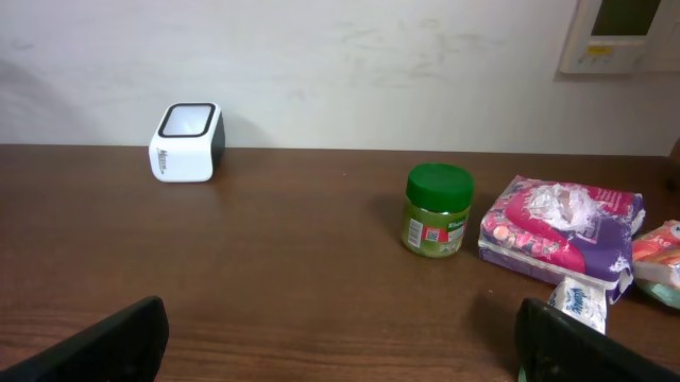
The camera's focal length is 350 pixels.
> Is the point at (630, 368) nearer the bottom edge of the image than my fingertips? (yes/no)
Yes.
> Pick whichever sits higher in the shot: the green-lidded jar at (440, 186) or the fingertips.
The green-lidded jar at (440, 186) is higher in the shot.
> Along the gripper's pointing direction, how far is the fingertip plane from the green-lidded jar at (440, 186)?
The green-lidded jar at (440, 186): 23.3 centimeters.
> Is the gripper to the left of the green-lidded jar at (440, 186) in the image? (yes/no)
Yes
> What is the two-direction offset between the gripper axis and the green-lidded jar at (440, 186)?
Move 9.8 centimeters to the right and 6.4 centimeters down.
